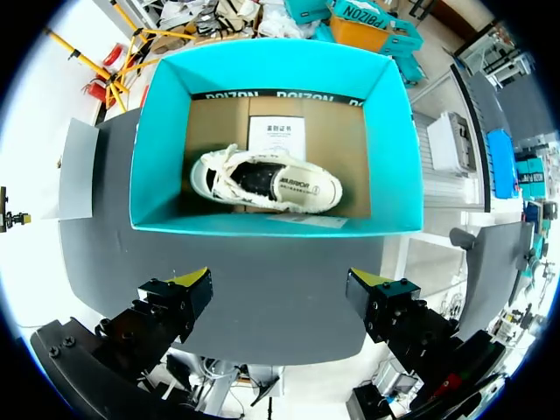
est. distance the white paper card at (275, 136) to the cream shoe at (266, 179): 12.8 centimetres.
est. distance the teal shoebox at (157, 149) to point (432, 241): 123.4 centimetres.
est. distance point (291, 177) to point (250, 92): 20.1 centimetres.
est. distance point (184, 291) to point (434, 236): 117.0 centimetres.
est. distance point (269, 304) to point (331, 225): 23.3 centimetres.
